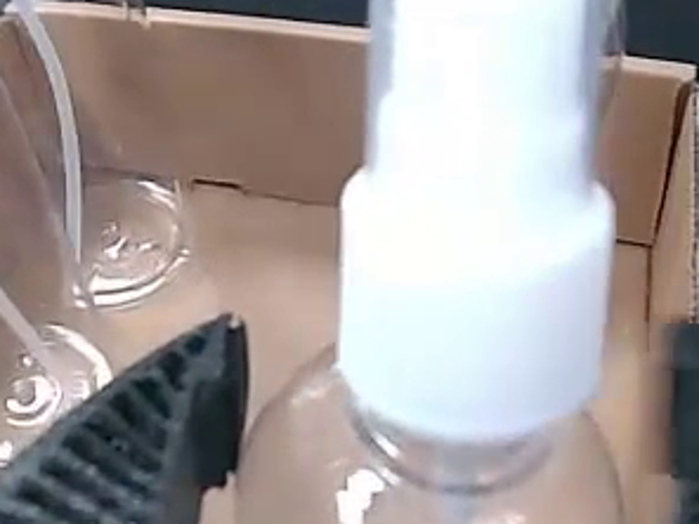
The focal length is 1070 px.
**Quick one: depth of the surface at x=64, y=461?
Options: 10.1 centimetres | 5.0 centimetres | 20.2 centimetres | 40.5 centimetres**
10.1 centimetres

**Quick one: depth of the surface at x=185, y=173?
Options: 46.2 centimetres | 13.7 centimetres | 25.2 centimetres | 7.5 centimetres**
25.2 centimetres

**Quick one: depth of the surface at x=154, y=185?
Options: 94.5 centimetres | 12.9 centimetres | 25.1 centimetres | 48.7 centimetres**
25.1 centimetres

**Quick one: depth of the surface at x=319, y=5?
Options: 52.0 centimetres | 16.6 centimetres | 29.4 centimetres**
29.4 centimetres

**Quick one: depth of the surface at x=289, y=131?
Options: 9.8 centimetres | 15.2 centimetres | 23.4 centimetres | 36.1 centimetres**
23.4 centimetres

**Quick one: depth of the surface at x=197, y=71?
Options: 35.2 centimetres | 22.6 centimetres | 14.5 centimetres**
22.6 centimetres

